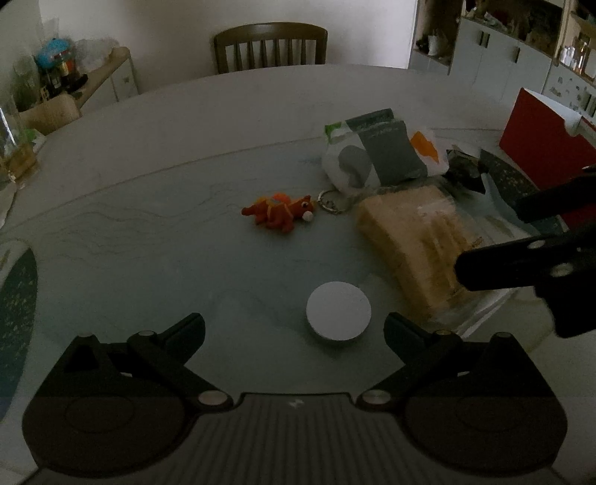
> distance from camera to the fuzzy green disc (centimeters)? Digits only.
not in frame
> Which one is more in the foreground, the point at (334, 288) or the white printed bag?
point at (334, 288)
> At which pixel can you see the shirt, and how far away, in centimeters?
not in frame
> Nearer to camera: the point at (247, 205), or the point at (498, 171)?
point at (247, 205)
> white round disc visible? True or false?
true
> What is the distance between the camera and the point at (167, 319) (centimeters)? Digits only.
16.8
